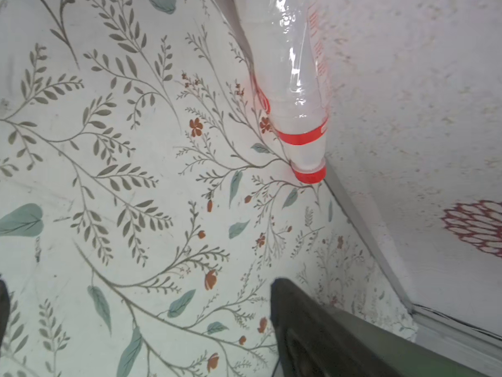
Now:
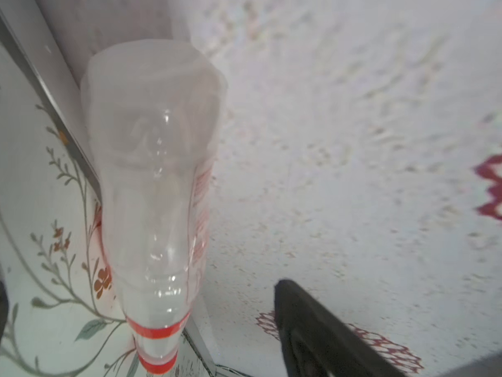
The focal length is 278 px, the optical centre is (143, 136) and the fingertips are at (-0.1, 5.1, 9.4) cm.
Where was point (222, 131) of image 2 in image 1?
[344, 15]
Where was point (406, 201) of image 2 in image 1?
out of view
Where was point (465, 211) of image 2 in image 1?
out of view
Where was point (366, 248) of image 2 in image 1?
out of view
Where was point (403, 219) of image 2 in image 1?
out of view
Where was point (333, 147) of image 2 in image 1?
[439, 0]
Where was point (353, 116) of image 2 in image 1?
out of view
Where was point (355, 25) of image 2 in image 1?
out of view
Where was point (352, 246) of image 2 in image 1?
out of view
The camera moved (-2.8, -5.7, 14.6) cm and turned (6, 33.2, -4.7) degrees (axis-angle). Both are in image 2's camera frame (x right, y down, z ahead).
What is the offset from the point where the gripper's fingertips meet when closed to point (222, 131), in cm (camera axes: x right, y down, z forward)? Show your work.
In image 1: (344, 15)
Lens distortion: small
Without the rotation = (344, 15) rotated by (-6, -33.2, 4.7) degrees = (159, 75)
Disparity in x = 159 - 222 = -63 px
Pixels from centre = 159 - 143 = 16 px
Depth = (focal length * move right - pixels from centre * move ahead) / disparity = (278 * (-2.8) - 16 * 14.6) / (-63) = (-778.4 - 233.6) / (-63) = -1012 / (-63) = 16.1 cm
Right of the camera = (x - centre x) * depth / focal length = (222 - 143) * 16.1 / 278 = 4.6 cm
Down from the camera = (y - centre y) * depth / focal length = (131 - 136) * 16.1 / 278 = -0.3 cm
From the fingertips = (right, down, depth) - fingertips = (4.6, -0.3, 16.1) - (-0.1, 5.1, 9.4) = (4.7, -5.4, 6.7) cm
Between the fingers? no
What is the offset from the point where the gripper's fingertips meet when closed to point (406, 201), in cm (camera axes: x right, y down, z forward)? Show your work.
In image 1: out of view, so can't triangulate
Depth by eye ≈ 15.3 cm
Right of the camera ≈ 14.6 cm
Down from the camera ≈ 3.3 cm
From the fingertips = (right, down, depth) - fingertips = (14.6, 3.3, 15.3) - (-0.1, 5.1, 9.4) = (14.7, -1.8, 5.9) cm
Between the fingers? no
